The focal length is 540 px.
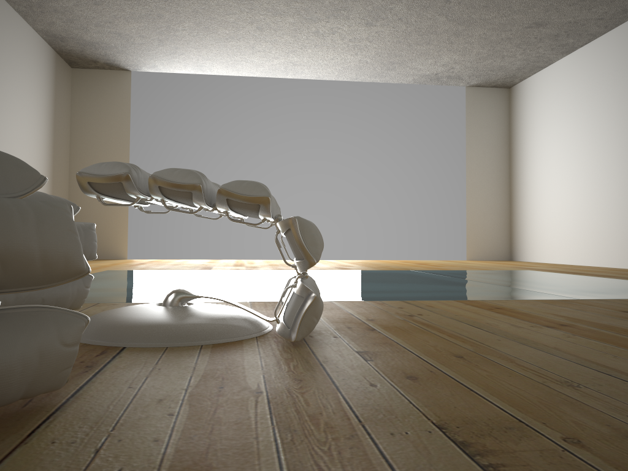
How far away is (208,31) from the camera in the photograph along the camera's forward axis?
5728mm

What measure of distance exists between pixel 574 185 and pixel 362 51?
2.87 metres

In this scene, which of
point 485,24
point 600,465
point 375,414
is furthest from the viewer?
point 485,24

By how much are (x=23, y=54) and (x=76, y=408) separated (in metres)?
5.67

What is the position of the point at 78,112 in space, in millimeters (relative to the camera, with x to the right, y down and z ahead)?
(-3022, -1367, 6966)

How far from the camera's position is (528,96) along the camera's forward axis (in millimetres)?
7241

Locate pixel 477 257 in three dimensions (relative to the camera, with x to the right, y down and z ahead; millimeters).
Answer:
(2281, 532, 7588)

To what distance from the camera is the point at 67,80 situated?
6.80 m

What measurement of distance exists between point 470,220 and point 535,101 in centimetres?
178

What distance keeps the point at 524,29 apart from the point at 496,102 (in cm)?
217

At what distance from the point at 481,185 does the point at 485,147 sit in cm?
54

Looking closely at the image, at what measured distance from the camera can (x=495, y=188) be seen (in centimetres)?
767

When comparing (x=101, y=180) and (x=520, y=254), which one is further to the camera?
(x=520, y=254)

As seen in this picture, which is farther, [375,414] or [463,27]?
[463,27]

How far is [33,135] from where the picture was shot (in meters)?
5.73

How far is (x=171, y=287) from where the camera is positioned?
2.83 metres

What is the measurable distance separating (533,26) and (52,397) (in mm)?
5820

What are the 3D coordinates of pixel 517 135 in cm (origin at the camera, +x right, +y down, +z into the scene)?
(281, -116, 752)

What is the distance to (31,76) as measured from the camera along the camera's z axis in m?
5.66

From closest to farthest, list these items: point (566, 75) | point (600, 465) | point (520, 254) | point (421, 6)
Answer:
point (600, 465) → point (421, 6) → point (566, 75) → point (520, 254)

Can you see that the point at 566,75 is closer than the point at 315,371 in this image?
No

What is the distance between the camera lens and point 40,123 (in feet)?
19.5

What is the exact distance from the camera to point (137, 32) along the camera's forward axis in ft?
19.0
